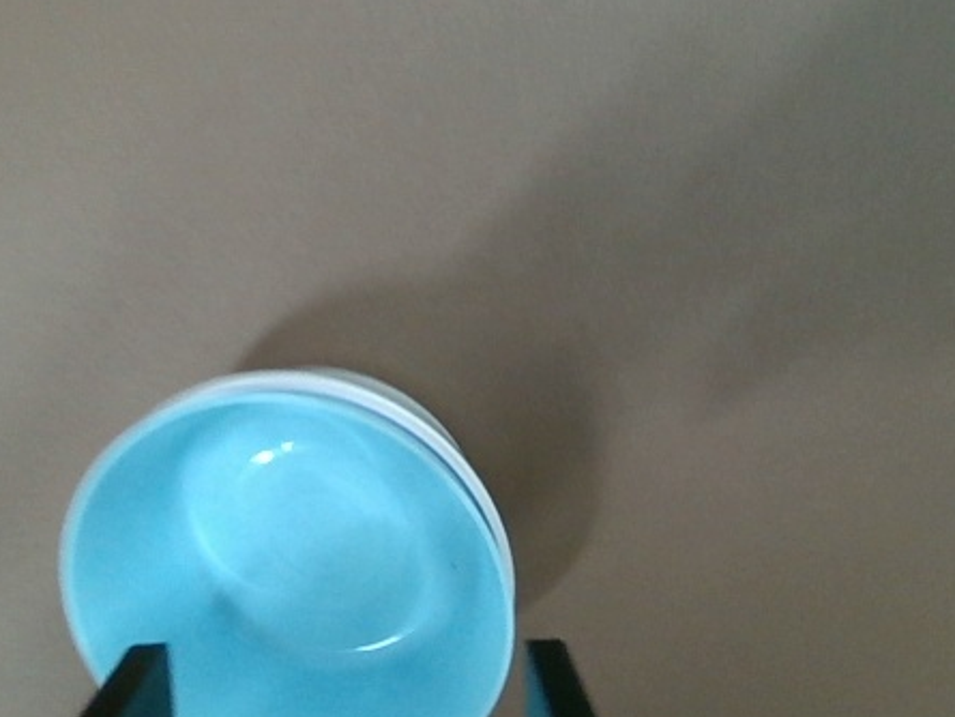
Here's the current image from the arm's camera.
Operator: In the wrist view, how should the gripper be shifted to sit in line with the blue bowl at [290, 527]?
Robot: 0.021 metres left / 0.006 metres up.
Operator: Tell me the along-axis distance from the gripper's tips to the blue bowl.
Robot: 0.078 metres.
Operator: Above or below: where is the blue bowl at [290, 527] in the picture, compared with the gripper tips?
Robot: Above.
